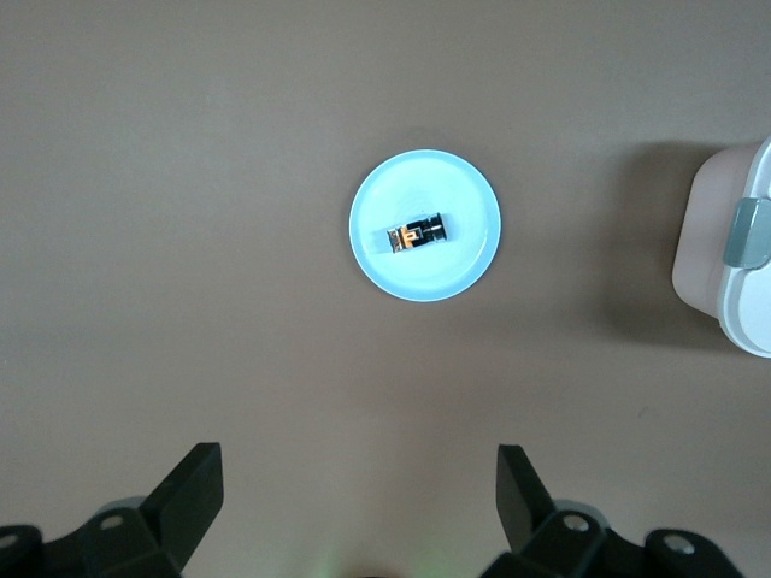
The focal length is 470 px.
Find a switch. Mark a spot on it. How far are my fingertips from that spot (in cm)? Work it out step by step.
Where the fingertips would meet: pixel (360, 470), depth ~ 16.4 cm
Switch: pixel (418, 235), depth ~ 55.6 cm
Ahead = object depth - fingertip depth = 55.6 - 16.4 = 39.2 cm
Right of the fingertips ~ 4.5 cm
Down from the fingertips ~ -13.2 cm
Total distance = sqrt(ahead**2 + right**2 + down**2) = sqrt(39.2**2 + 4.5**2 + (-13.2)**2) = 41.6 cm
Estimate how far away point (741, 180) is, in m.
0.461
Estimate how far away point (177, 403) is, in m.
0.653
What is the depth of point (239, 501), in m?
0.684
